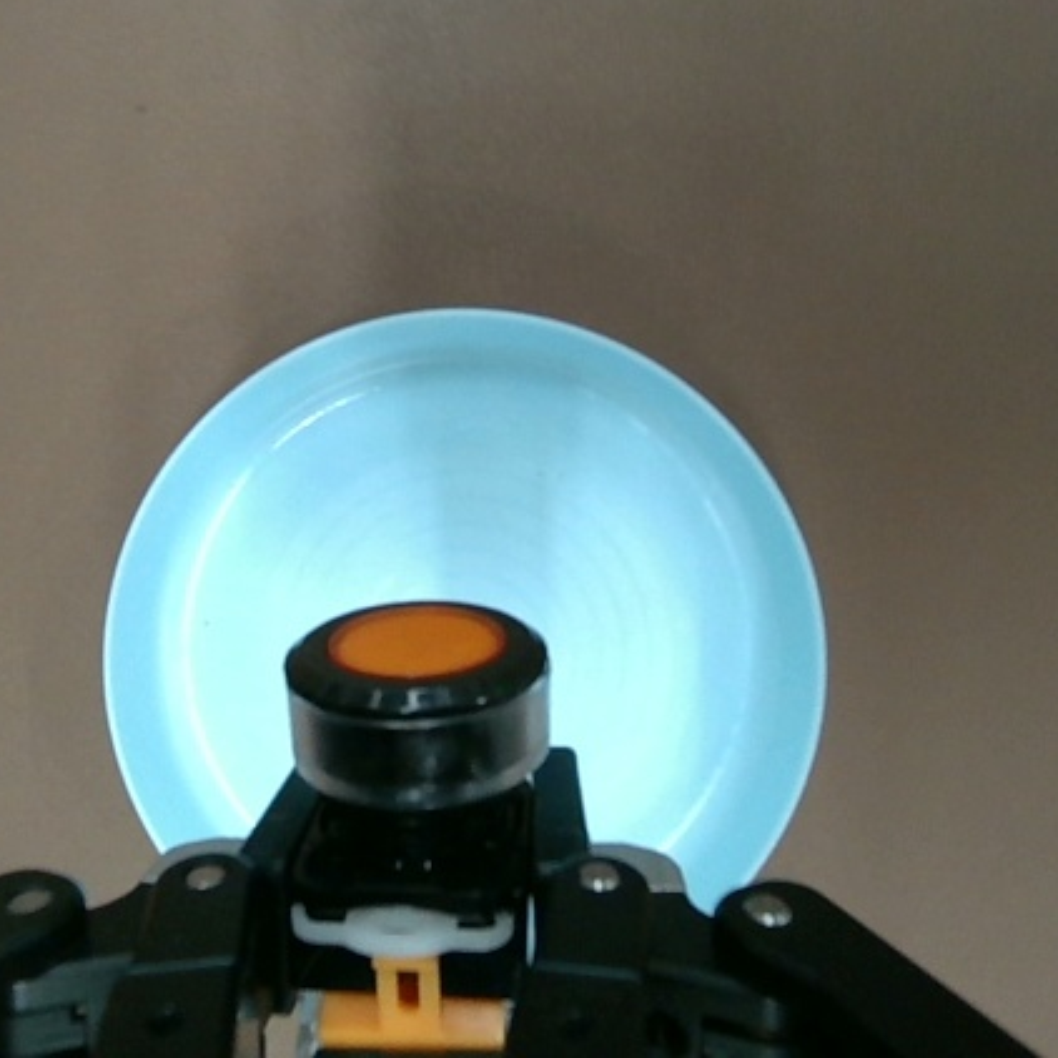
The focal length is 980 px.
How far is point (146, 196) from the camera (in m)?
0.26
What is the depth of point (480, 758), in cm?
11.7
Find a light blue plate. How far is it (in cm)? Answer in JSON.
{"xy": [495, 457], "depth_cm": 25.9}
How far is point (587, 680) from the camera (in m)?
0.27
